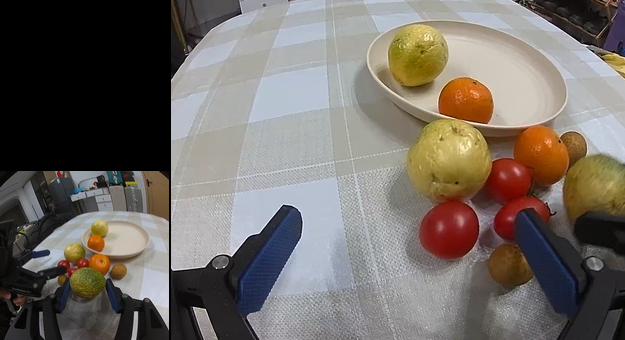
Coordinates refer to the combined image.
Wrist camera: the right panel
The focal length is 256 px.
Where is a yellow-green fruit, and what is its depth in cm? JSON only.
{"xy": [418, 55], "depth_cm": 22.8}
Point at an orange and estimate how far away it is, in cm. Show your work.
Location: (465, 99)
Edge pixels: (440, 93), (493, 105)
Span in the image = √((493 − 440)² + (105 − 93)²) = 54 px
True span ≈ 4.5 cm
Depth = focal length × true span ÷ span in the image = 256 × 4.5 ÷ 54 = 21.3 cm
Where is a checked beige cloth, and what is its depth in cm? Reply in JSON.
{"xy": [269, 106], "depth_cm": 24.3}
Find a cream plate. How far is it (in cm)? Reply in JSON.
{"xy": [531, 68], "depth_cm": 29.4}
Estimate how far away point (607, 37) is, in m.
1.185
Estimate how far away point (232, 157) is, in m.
0.193
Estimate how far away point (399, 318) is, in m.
0.120
